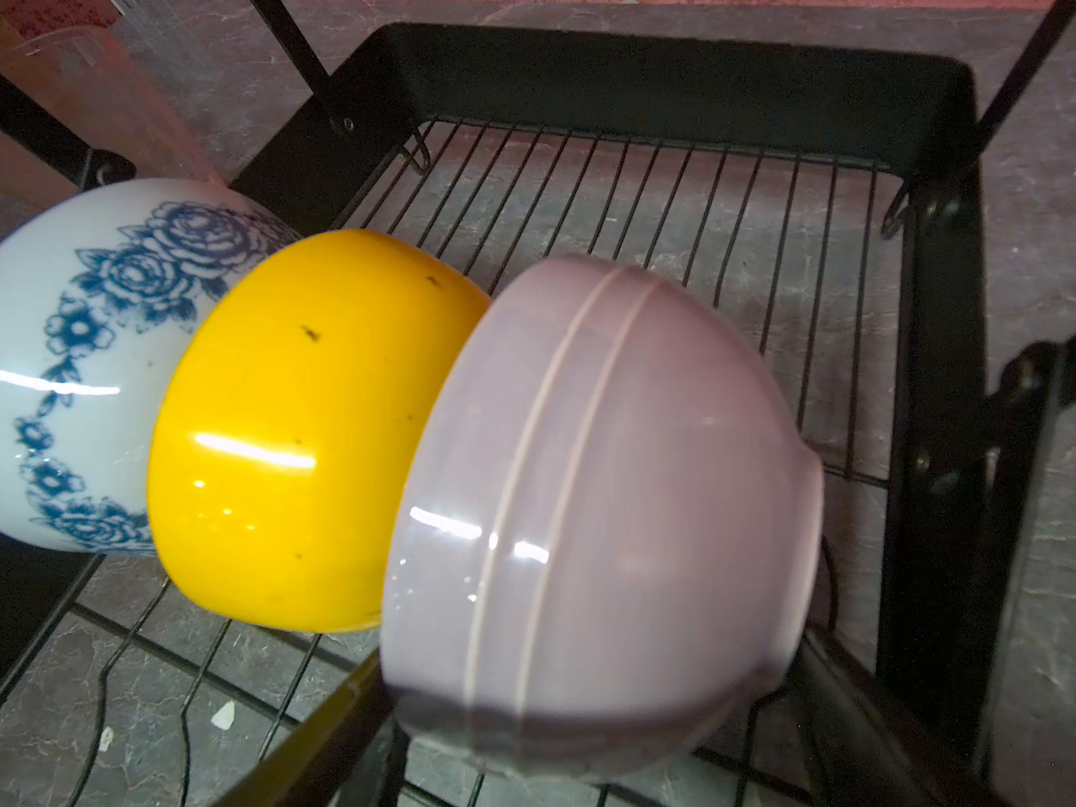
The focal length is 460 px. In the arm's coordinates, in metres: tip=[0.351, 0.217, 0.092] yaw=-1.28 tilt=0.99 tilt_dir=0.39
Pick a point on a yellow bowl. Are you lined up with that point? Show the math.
Yellow bowl: pixel (313, 368)
Where the gripper would land if lowered straight down: (594, 651)
Error right in the image ≈ -0.052 m
Error up in the image ≈ 0.048 m
Image right, in the arm's axes = (cos(yaw), sin(yaw)) = (cos(-1.28), sin(-1.28)) = (0.287, -0.958)
Image up, in the arm's axes = (-sin(yaw), cos(yaw)) = (0.958, 0.287)
Move = error right × image right + error up × image up = -0.052 × (0.287, -0.958) + 0.048 × (0.958, 0.287) = (0.031, 0.064) m
Target = tip + move = (0.351, 0.217) + (0.031, 0.064) = (0.382, 0.281) m
Distance to move = √(0.031² + 0.064²) = 0.071 m
Lined up (within 0.02 m)? 0.071 ≥ 0.02, so no
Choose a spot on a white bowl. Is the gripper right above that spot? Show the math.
White bowl: pixel (604, 556)
Where the gripper would land if lowered straight down: (594, 651)
Error right in the image ≈ 0.008 m
Error up in the image ≈ 0.011 m
Image right, in the arm's axes = (cos(yaw), sin(yaw)) = (cos(-1.28), sin(-1.28)) = (0.287, -0.958)
Image up, in the arm's axes = (-sin(yaw), cos(yaw)) = (0.958, 0.287)
Move = error right × image right + error up × image up = 0.008 × (0.287, -0.958) + 0.011 × (0.958, 0.287) = (0.013, -0.005) m
Target = tip + move = (0.351, 0.217) + (0.013, -0.005) = (0.364, 0.212) m
Distance to move = √(0.013² + (-0.005)²) = 0.014 m
Lined up (within 0.02 m)? 0.014 < 0.02, so yes
